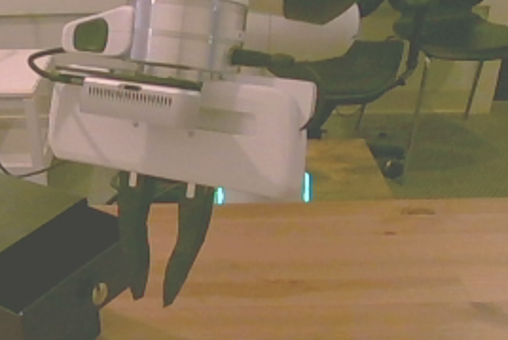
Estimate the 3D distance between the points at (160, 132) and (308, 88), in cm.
10.9
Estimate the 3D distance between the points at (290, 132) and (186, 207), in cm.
9.7
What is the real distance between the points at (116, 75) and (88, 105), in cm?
4.1
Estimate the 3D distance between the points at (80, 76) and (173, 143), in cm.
8.8
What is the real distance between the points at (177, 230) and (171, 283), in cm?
4.1
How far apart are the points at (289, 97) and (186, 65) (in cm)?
7.2
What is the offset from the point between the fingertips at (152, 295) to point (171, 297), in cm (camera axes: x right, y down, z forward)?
1.4, 0.1, -2.0
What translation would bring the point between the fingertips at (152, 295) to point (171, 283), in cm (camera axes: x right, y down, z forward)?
1.4, -1.0, -2.2
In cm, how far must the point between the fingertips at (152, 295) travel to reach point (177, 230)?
6.2
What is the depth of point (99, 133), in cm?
55.8
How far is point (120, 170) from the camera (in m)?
0.564
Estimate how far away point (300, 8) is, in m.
0.572
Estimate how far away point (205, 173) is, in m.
0.525
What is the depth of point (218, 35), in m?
0.497
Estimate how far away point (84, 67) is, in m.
0.544
